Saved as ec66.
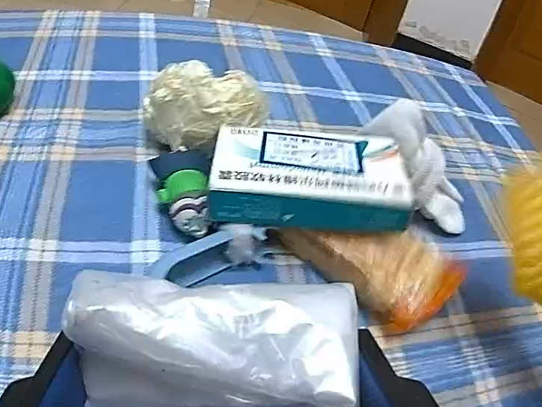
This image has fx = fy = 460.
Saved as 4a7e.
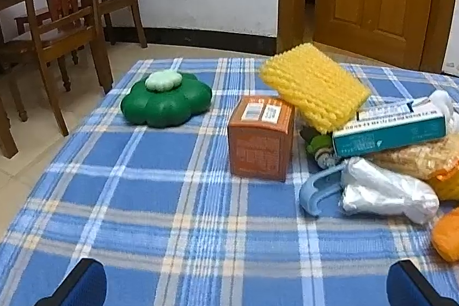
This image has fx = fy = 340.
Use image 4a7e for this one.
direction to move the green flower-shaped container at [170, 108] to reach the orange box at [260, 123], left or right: right
